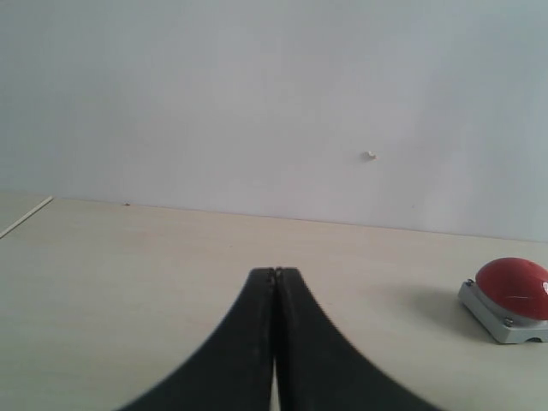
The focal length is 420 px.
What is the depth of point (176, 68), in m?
0.598
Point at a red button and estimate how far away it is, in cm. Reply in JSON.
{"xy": [515, 282], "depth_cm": 46.2}
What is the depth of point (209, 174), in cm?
66.8
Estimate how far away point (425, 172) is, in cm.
65.7
